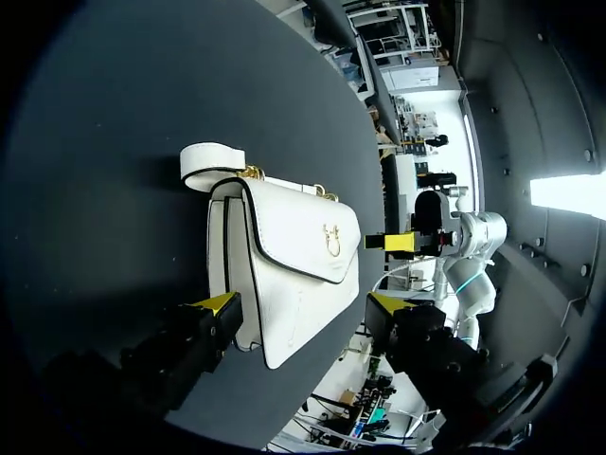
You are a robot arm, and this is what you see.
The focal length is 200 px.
* **viewer distance to pixel column 267, row 364:** 11.0 cm
* **the white strap at column 213, row 157 depth estimate:** 10.8 cm
* **camera range to pixel column 353, row 84:** 313.6 cm
* **range to pixel column 238, row 386:** 15.3 cm
* **front-most of pixel column 155, row 162, pixel column 428, row 312:** pixel column 428, row 312
